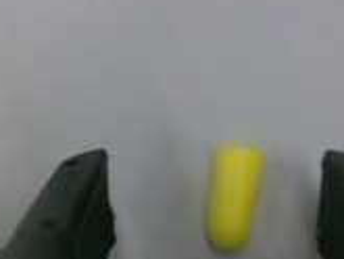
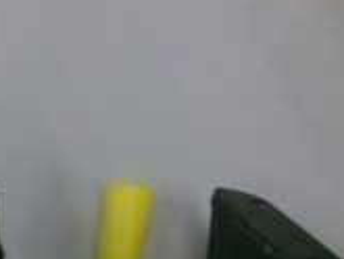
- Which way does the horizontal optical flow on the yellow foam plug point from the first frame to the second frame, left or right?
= left
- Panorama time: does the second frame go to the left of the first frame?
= no
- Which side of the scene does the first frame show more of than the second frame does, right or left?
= left
